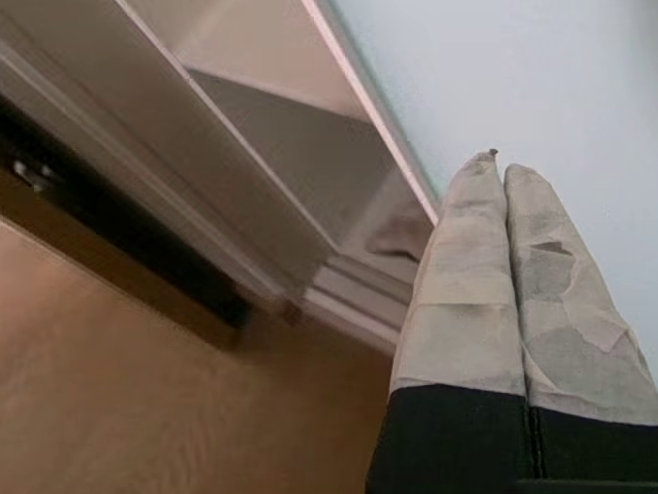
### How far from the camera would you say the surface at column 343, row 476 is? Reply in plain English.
Maybe 38.5 inches.

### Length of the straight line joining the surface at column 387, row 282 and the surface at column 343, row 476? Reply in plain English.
Roughly 11.9 inches.

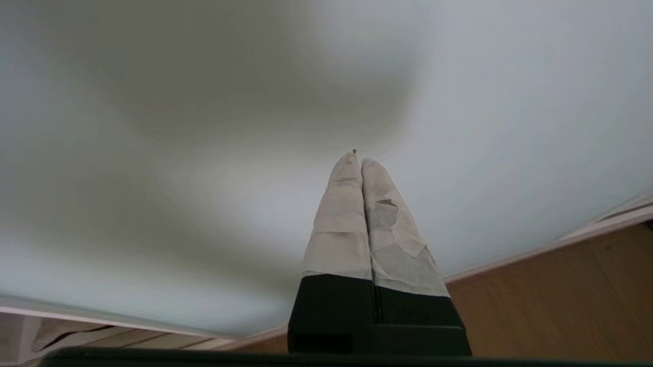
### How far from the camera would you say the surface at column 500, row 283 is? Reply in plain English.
Maybe 36.6 inches.

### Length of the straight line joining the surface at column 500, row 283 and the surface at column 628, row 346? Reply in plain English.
Roughly 13.6 inches.

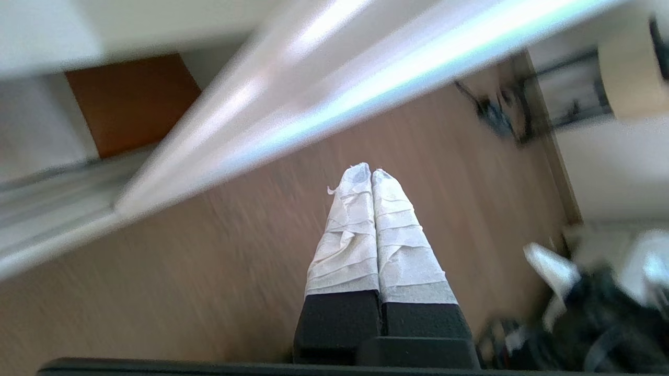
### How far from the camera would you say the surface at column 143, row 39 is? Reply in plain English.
Maybe 10.7 inches.

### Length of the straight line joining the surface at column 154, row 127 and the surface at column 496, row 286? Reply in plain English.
Roughly 64.0 inches.

